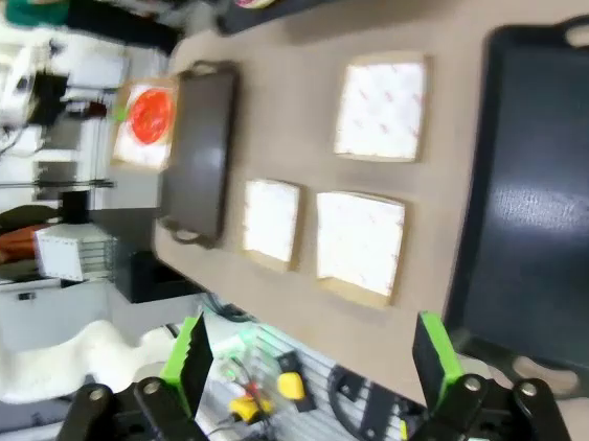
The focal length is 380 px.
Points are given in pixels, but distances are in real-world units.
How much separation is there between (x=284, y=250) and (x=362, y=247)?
16.3 centimetres

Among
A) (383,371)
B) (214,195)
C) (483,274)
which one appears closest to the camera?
(483,274)

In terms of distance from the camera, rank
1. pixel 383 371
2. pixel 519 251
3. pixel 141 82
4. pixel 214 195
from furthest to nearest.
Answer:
1. pixel 214 195
2. pixel 141 82
3. pixel 383 371
4. pixel 519 251

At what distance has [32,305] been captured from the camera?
3225 millimetres

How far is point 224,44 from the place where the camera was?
76.2cm

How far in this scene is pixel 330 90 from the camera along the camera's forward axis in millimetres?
564

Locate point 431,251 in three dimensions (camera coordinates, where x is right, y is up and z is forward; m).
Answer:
(0.173, -0.039, 0.457)

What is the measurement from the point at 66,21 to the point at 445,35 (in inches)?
98.79

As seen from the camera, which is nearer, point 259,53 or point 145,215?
point 259,53

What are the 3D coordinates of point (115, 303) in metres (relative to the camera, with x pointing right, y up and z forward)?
(-1.954, -0.907, 3.760)

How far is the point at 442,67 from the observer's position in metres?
0.432

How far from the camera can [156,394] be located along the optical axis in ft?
0.315

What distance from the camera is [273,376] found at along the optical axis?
0.895 metres

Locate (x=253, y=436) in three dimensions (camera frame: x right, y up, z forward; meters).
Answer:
(-0.115, -0.593, 0.922)

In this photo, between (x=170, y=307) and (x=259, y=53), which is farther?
(x=170, y=307)

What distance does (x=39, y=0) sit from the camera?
5.551ft

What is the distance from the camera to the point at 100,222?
1892mm

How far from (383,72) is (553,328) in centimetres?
39.8

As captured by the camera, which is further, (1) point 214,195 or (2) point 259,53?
(1) point 214,195

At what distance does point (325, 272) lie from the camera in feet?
1.846

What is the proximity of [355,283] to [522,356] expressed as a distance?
0.259m

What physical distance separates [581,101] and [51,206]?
4.053 m

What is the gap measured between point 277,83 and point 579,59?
487 millimetres
